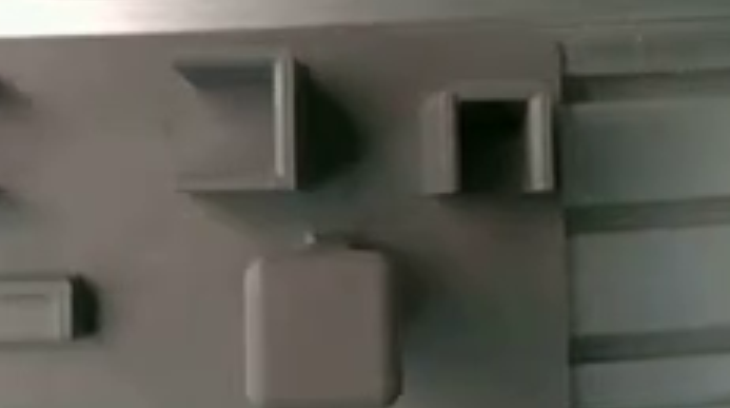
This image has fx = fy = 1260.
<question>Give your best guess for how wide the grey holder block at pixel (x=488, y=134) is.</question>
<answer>around 3.6 centimetres</answer>
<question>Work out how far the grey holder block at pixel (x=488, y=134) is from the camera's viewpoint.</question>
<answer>around 36.3 centimetres</answer>
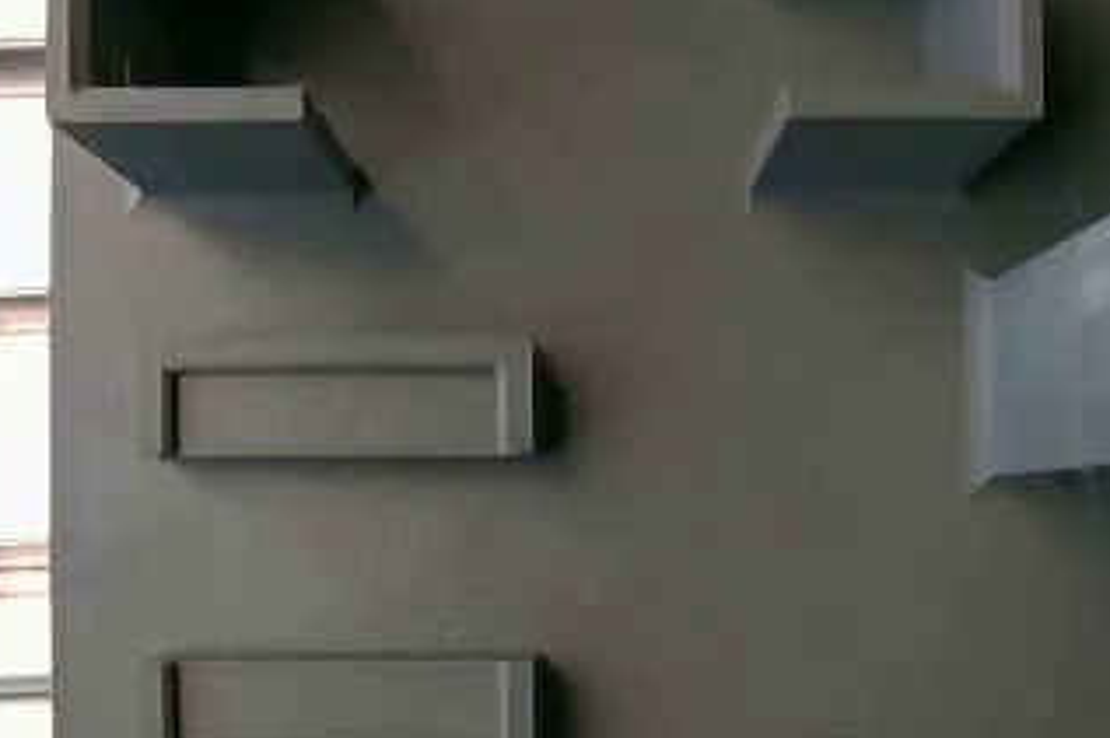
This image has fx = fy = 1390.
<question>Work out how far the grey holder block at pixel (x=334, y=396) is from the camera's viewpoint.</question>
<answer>around 20.3 centimetres</answer>
